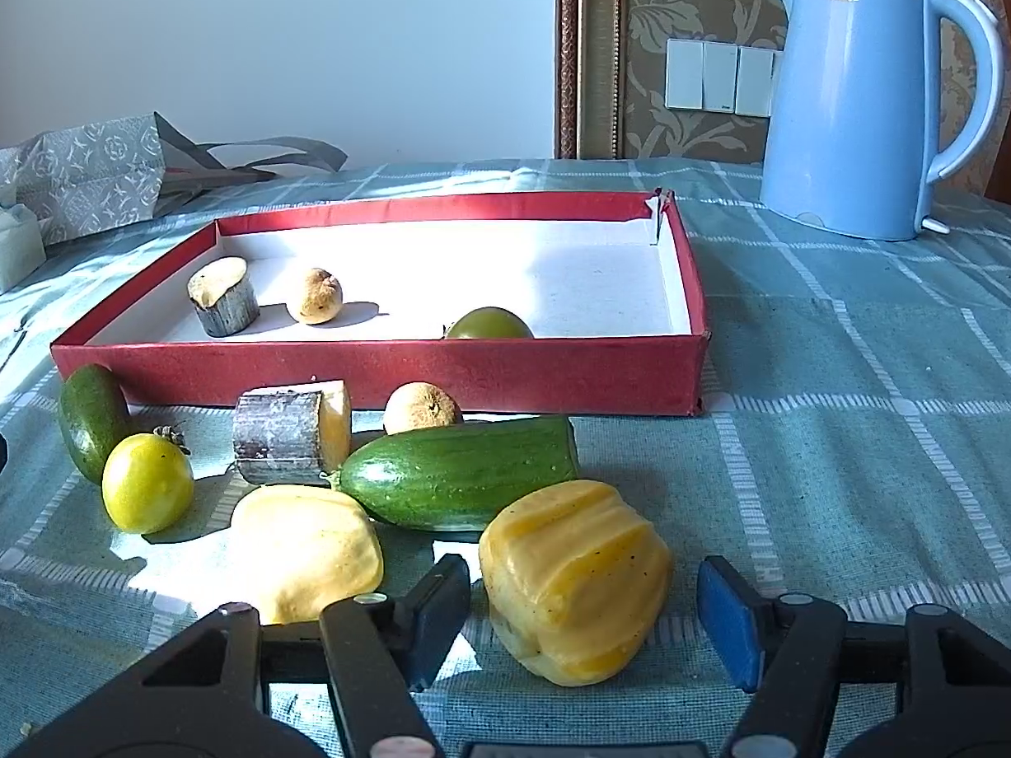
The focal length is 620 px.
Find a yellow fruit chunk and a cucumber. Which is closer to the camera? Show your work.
Yellow fruit chunk: pixel (573, 565), depth ≈ 12.5 cm
Cucumber: pixel (441, 475), depth ≈ 17.0 cm
Compare the depths: 12.5 < 17.0
Closer to the camera: yellow fruit chunk
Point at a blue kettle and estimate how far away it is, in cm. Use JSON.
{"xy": [853, 160], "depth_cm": 42.9}
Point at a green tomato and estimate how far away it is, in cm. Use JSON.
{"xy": [147, 472], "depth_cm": 16.5}
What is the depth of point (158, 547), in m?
0.17
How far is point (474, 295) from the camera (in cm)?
32.3
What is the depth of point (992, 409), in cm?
24.9
